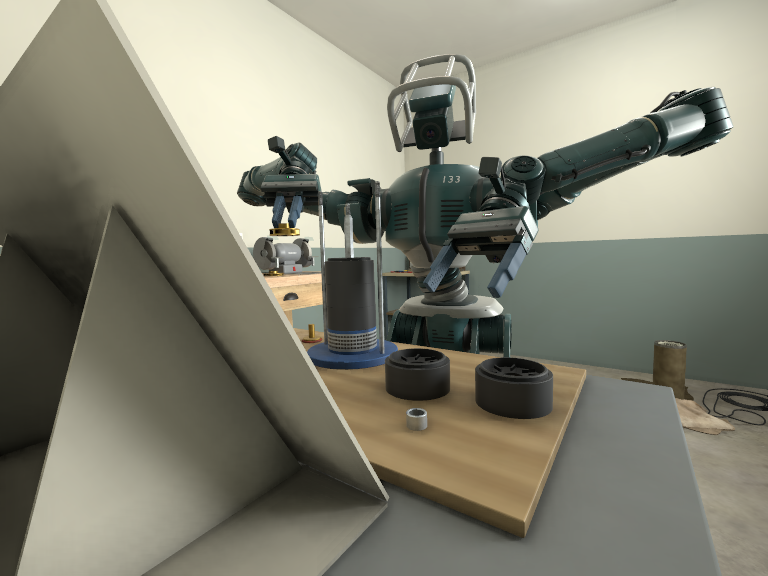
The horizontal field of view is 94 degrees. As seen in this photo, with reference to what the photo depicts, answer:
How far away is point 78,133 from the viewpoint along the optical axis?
16.2 centimetres

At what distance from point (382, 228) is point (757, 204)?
2.87 meters

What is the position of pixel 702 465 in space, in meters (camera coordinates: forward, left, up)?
(1.600, -1.428, -0.796)

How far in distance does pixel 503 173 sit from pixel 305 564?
51.9cm

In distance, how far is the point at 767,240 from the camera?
2354mm

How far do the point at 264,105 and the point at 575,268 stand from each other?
2.72 meters

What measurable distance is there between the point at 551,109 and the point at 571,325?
1840mm

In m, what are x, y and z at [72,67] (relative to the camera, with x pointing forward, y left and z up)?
(0.135, 0.118, 0.084)

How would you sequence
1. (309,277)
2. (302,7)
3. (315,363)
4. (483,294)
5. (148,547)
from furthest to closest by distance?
(483,294), (302,7), (309,277), (315,363), (148,547)

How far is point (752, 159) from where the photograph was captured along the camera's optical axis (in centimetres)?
236.0

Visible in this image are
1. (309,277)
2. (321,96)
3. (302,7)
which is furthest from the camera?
(321,96)

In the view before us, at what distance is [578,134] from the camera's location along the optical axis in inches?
114.69

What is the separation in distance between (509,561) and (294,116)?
2.89 meters

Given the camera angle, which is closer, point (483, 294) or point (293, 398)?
point (293, 398)

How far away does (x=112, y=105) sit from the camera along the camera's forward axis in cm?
13.7

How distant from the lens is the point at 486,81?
10.803ft

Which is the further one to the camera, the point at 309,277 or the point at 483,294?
the point at 483,294

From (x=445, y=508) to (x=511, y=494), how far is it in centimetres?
4.6

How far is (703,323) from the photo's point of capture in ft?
8.45

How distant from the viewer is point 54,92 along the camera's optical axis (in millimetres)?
152

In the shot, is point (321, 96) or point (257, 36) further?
point (321, 96)

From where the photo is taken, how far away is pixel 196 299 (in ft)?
0.68

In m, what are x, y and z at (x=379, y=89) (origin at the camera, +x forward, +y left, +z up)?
(3.453, 0.044, 1.921)
